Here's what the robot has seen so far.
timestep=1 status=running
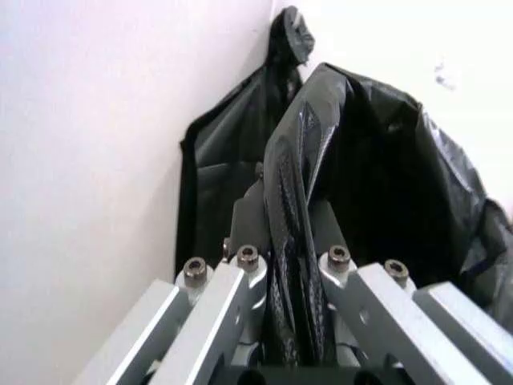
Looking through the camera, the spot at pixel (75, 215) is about 33 centimeters away.
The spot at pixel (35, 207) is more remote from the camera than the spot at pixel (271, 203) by 20 centimeters.
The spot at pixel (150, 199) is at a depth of 37 centimeters.
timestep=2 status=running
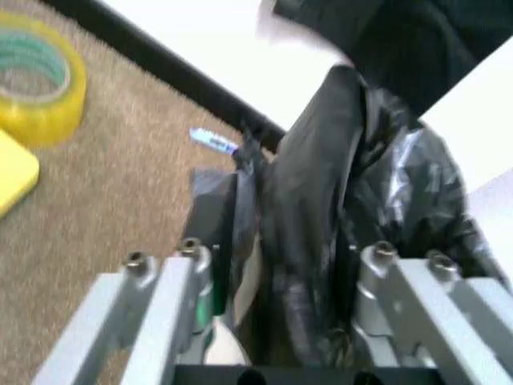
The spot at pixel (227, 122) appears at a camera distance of 53 centimeters.
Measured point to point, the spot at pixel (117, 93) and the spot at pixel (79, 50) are 7 centimeters apart.
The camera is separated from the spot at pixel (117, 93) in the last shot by 42 centimeters.
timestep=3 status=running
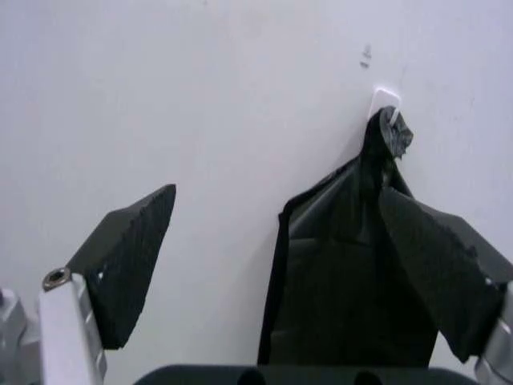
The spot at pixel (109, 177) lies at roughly 42 centimeters from the camera.
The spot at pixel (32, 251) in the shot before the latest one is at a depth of 28 centimeters.
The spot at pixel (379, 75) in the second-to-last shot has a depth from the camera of 42 centimeters.
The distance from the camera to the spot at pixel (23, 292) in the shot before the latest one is 26 centimeters.
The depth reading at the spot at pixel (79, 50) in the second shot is 40 centimeters.
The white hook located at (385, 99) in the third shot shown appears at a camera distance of 45 centimeters.
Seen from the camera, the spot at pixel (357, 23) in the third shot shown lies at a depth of 43 centimeters.
